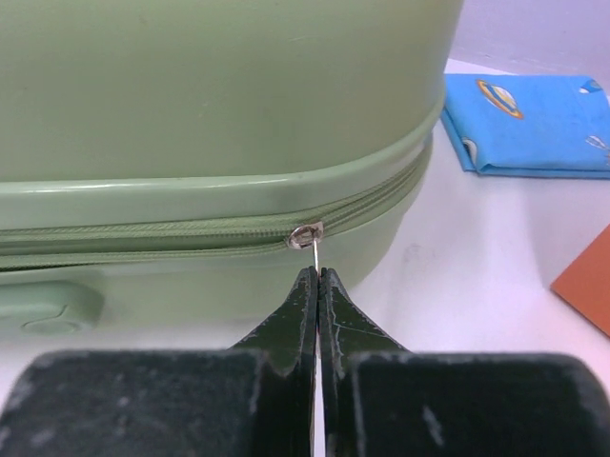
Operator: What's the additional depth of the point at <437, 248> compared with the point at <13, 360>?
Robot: Around 6.7 cm.
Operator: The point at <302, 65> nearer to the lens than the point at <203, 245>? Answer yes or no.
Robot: Yes.
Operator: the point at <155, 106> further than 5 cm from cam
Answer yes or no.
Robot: Yes.
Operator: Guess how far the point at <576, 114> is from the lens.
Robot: Around 39.9 cm.
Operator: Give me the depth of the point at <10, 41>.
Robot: Around 10.3 cm.
